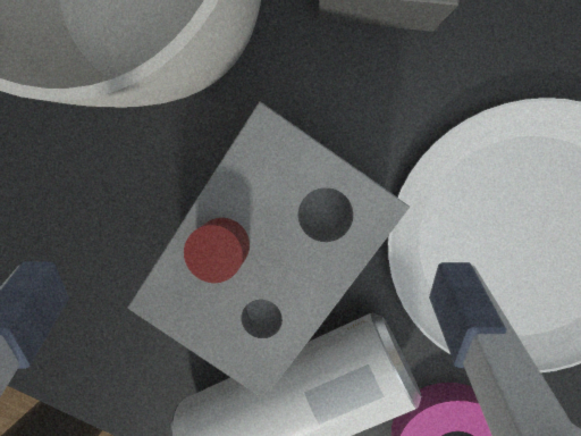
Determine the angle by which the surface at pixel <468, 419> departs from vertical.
about 90°

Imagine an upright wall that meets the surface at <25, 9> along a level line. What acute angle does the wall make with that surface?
about 9°

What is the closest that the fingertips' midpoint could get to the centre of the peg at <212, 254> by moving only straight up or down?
about 0.9 inches

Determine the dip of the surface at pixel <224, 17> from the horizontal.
about 89°

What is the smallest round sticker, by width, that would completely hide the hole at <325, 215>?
about 0.9 inches

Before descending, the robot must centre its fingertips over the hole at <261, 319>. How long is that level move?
about 1.6 inches

